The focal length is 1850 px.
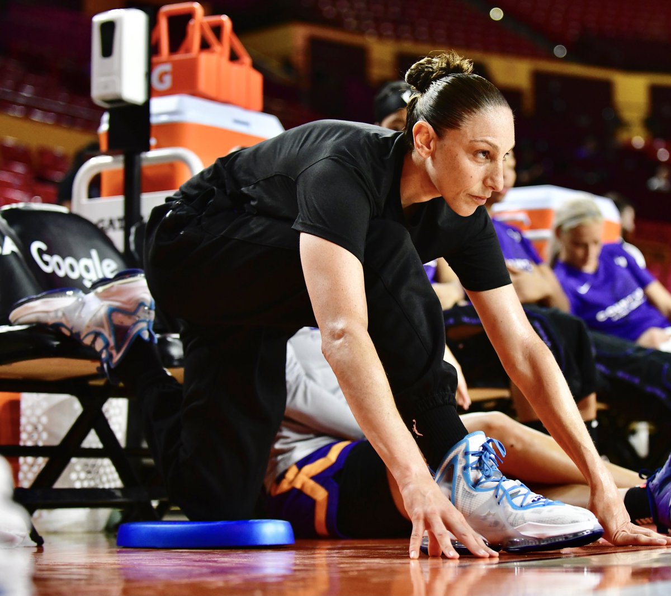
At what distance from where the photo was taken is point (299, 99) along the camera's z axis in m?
23.2

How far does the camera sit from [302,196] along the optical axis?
8.63 feet

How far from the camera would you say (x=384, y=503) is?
3395 millimetres

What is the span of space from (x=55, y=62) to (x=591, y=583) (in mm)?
17822

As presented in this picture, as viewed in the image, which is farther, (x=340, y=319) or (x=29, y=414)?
(x=29, y=414)

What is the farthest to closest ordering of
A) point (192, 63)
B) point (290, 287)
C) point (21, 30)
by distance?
point (21, 30)
point (192, 63)
point (290, 287)

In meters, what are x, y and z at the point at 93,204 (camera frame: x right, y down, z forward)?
(-0.77, -0.30, 5.84)

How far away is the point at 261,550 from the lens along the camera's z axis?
289cm

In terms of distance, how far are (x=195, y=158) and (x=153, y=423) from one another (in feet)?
5.99

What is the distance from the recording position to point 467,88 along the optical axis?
2625 mm

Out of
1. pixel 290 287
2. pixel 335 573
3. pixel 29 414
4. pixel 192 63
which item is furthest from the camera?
pixel 192 63

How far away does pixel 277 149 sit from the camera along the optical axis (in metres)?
2.95

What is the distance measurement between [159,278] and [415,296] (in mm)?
624

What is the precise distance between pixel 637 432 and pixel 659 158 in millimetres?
18229

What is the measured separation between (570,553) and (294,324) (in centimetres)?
74

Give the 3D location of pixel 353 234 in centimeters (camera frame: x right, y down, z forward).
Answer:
(2, -9, 252)

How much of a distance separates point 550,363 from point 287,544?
1.79 ft

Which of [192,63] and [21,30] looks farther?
[21,30]

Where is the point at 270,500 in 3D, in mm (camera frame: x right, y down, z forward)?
(-131, 410, 3746)

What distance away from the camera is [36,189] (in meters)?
13.8

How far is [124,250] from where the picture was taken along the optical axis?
5.04 metres

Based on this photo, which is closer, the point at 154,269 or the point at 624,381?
the point at 154,269

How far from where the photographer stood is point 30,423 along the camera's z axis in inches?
176
